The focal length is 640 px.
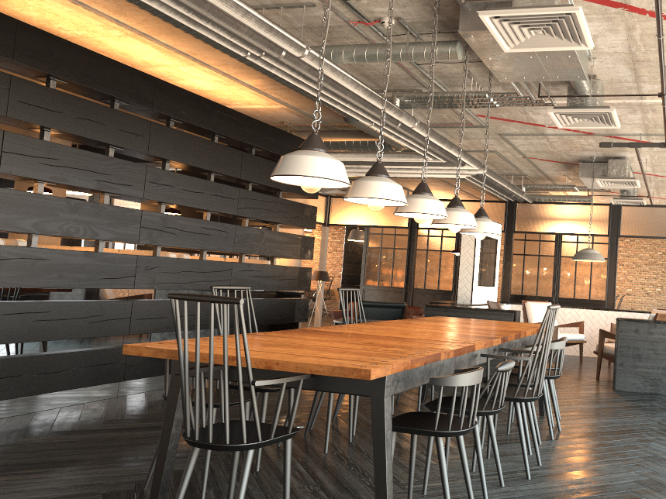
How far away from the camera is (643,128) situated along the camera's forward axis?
698 cm

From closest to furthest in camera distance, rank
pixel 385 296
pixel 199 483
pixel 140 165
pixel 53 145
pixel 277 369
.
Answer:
pixel 277 369, pixel 199 483, pixel 53 145, pixel 140 165, pixel 385 296

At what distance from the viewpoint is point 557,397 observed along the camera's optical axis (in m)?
6.37

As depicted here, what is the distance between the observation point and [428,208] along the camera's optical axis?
4116 mm

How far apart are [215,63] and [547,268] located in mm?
8071

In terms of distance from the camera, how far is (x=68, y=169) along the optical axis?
18.2ft

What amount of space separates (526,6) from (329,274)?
51.6 feet

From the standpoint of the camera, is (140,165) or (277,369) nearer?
(277,369)

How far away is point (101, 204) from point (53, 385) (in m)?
1.41

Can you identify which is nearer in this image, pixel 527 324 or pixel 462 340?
pixel 462 340

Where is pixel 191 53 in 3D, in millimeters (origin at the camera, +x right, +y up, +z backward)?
(-1256, 1825, -6537)

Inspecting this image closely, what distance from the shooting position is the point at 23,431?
16.1 feet

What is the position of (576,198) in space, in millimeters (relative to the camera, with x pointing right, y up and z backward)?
(4650, 990, -11864)

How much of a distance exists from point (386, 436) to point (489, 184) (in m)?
7.70

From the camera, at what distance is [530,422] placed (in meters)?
3.96

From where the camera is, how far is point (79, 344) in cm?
578

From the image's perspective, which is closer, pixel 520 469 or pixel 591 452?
pixel 520 469

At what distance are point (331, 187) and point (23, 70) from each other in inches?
124

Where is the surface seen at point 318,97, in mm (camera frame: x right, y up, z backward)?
(-60, 716, -3153)

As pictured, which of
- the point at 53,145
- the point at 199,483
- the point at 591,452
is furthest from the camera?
the point at 53,145

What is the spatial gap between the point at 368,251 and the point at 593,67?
30.9ft

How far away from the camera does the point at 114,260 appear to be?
594 cm

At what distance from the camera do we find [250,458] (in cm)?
271
